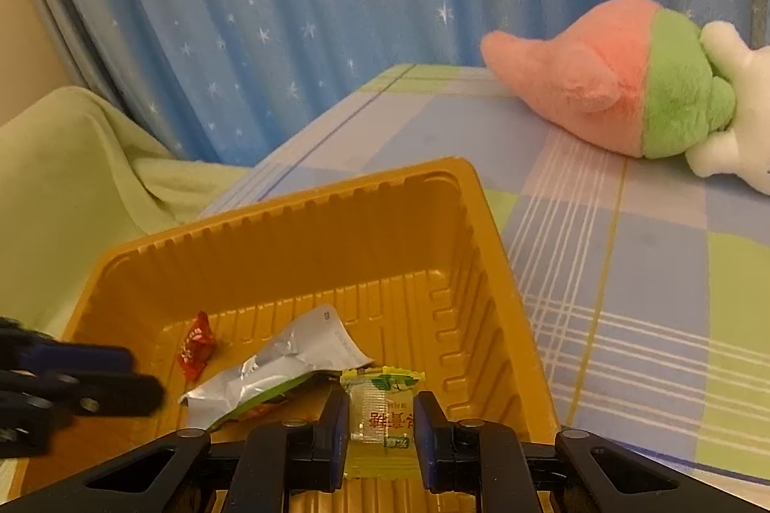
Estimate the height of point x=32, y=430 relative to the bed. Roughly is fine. 13 cm
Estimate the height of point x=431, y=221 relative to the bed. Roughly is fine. 4 cm
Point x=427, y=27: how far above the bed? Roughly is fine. 4 cm
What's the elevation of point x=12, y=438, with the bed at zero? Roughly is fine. 14 cm
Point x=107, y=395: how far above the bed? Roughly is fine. 10 cm
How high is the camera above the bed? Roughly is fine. 22 cm
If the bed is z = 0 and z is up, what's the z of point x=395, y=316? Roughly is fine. 0 cm
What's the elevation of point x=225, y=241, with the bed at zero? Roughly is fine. 5 cm
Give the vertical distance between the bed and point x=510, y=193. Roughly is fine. 0 cm
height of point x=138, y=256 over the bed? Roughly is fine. 6 cm
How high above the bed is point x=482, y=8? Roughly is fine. 7 cm
